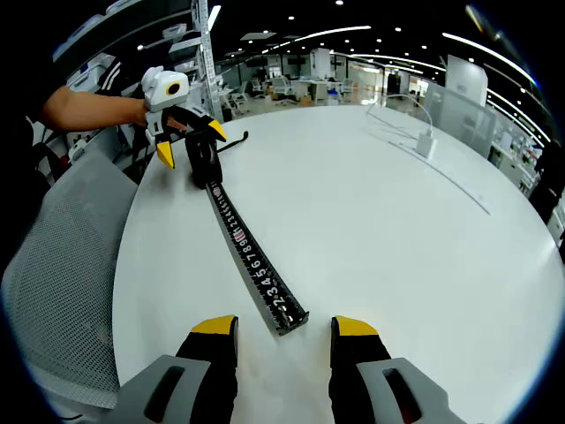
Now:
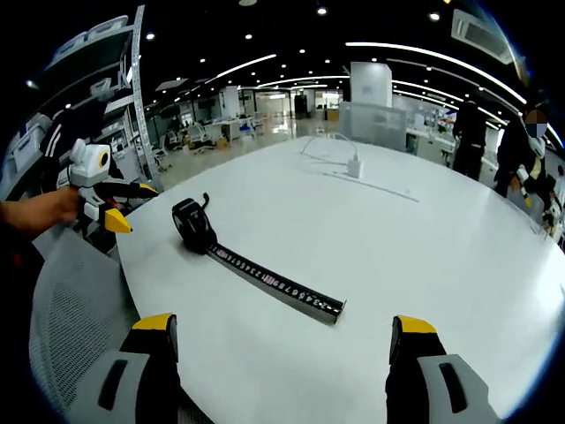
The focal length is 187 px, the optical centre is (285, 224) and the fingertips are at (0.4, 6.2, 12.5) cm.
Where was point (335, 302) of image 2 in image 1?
[296, 305]
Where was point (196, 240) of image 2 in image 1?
[199, 172]
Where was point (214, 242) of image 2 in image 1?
[218, 179]
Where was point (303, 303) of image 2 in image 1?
[254, 285]
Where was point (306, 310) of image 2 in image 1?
[254, 297]
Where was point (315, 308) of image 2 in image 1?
[263, 300]
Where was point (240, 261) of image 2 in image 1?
[226, 204]
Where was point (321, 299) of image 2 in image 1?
[280, 291]
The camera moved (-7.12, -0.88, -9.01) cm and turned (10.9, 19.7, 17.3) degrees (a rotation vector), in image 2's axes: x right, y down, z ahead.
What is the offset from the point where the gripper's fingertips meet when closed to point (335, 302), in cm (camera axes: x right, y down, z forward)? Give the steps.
In image 1: (296, 305)
Lens distortion: small
Without the rotation = (296, 305) rotated by (-10.9, -19.7, -17.3) degrees = (262, 355)
Disparity in x = 262 − 335 = -73 px
Pixels from centre = 262 − 285 = -23 px
Depth = (focal length × move right − pixels from centre × move ahead) ÷ disparity = (187 × (-7.12) − (-23) × (-9.01)) ÷ (-73) = (-1331.44 − 207.23) ÷ (-73) = -1538.67 ÷ (-73) = 21.1 cm
Right of the camera ≈ 6.2 cm
Down from the camera ≈ 9.5 cm
Offset = (right, down, depth) − fingertips = (6.2, 9.5, 21.1) − (0.4, 6.2, 12.5) = (5.8, 3.3, 8.6) cm
If I closed now, would that point be between the fingertips? no
